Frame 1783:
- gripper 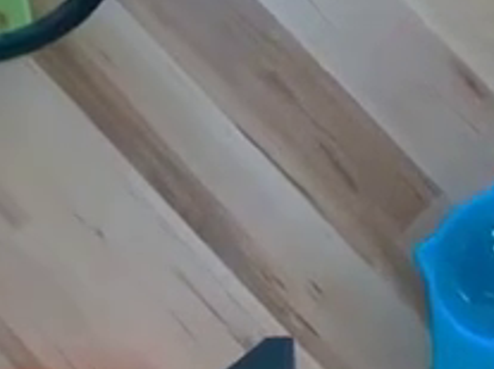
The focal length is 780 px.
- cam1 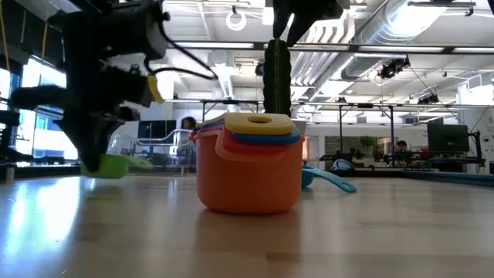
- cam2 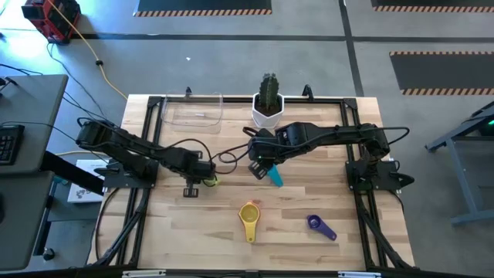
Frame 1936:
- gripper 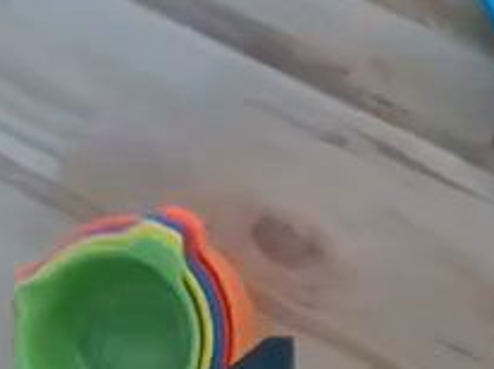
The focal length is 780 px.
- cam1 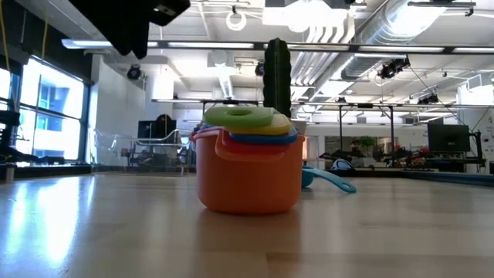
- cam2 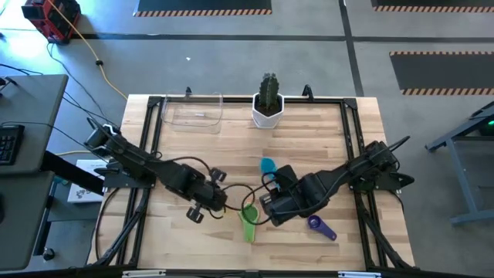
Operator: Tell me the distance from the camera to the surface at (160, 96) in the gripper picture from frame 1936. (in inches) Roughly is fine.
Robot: Depth: 14 inches.
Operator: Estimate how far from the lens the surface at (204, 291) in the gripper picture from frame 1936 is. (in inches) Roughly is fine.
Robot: Its depth is about 11 inches.
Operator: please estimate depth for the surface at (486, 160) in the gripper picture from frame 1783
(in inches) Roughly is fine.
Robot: Around 12 inches.
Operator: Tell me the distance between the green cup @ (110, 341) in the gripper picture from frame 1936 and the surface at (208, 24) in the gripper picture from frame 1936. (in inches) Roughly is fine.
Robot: About 6 inches, straight-line.
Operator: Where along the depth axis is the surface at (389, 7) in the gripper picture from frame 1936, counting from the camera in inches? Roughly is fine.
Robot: The camera is 13 inches from the surface at (389, 7) in the gripper picture from frame 1936.
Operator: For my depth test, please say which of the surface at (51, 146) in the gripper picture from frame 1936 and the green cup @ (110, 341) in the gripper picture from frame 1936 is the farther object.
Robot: The surface at (51, 146) in the gripper picture from frame 1936 lies farther out.
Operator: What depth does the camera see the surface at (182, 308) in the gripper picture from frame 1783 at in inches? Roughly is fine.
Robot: Estimated at 13 inches.
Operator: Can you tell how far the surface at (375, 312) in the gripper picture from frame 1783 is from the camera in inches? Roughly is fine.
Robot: Looks like 13 inches.
